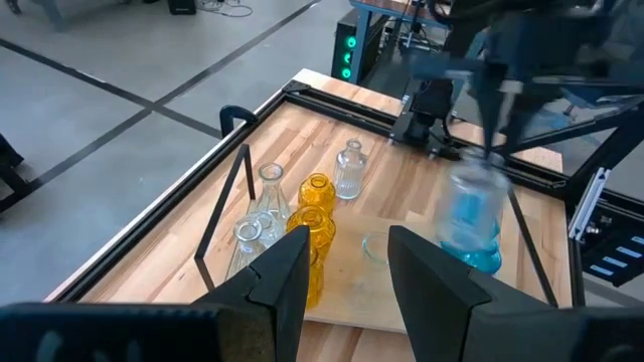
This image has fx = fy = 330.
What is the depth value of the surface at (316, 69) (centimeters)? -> The depth is 276.0cm.
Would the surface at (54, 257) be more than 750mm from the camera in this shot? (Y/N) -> Y
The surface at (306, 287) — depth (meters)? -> The depth is 0.096m.
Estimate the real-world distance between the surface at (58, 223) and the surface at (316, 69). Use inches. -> Best guess: 81.4in.
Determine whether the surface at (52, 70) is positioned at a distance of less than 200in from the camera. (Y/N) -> Y
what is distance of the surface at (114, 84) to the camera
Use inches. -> Close to 91.0in.
